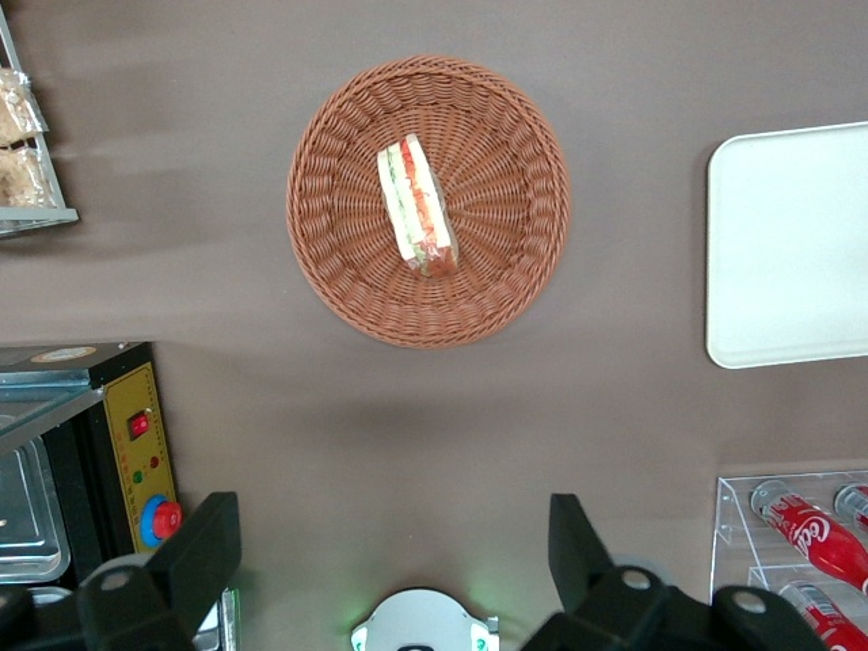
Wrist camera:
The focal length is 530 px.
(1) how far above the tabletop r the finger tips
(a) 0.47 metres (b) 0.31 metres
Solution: (a) 0.47 metres
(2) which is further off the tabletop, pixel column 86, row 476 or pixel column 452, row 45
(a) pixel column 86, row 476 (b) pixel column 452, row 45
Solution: (a) pixel column 86, row 476
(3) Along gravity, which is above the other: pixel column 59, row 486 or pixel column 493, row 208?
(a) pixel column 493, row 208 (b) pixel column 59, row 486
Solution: (b) pixel column 59, row 486
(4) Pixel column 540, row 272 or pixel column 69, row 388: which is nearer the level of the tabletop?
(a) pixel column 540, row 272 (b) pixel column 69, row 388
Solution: (a) pixel column 540, row 272
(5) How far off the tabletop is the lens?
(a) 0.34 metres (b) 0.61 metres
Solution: (b) 0.61 metres
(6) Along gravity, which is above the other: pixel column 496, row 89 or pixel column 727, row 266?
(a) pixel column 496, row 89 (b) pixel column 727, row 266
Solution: (a) pixel column 496, row 89
